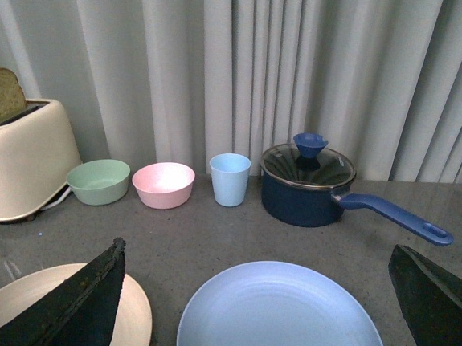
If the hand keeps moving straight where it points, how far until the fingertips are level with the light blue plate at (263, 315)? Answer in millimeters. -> 183 millimeters
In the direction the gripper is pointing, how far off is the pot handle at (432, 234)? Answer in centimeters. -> 24.1 centimeters
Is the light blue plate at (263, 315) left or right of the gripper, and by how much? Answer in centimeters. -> right 3.4 centimeters
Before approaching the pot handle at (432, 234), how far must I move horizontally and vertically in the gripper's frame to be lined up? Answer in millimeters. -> right 250 millimeters and down 189 millimeters
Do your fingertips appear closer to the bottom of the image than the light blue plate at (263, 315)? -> no
